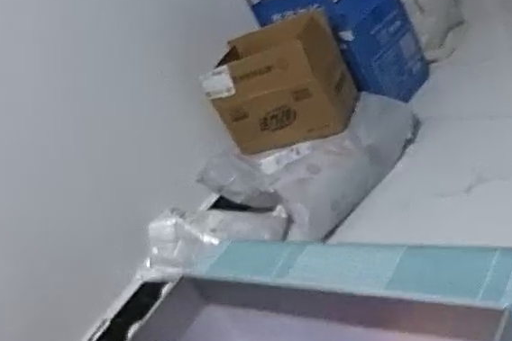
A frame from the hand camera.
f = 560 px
| distance from the plastic bag seen at (320, 182) to the box seen at (279, 88) (m) | 0.213 |
| estimated depth of the box seen at (279, 88) (m) | 1.107 |
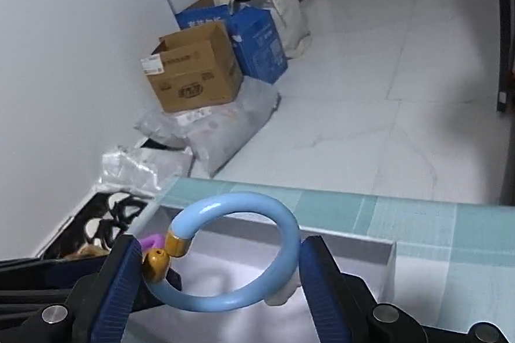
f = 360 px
| distance from the plastic bag seen at (129, 169) to the box seen at (194, 70) (m) | 0.364 |
| estimated depth of the box seen at (194, 70) (m) | 1.091 |
